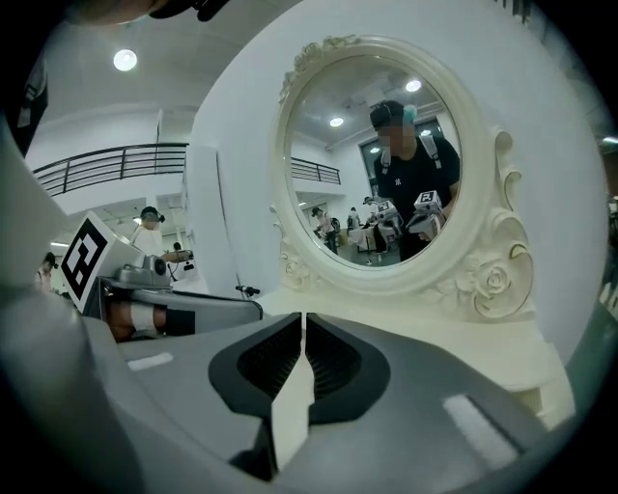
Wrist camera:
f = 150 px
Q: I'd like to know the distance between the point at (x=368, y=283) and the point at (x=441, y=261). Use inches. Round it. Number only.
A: 6
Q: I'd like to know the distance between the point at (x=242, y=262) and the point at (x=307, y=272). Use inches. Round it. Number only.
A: 27
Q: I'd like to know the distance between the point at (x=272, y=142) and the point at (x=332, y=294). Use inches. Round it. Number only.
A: 20
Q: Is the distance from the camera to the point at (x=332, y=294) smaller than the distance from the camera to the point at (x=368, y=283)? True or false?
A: False
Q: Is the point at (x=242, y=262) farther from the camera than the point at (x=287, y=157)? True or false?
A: True
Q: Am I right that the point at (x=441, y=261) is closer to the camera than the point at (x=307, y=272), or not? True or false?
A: True
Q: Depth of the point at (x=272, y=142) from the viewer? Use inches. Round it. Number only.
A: 17
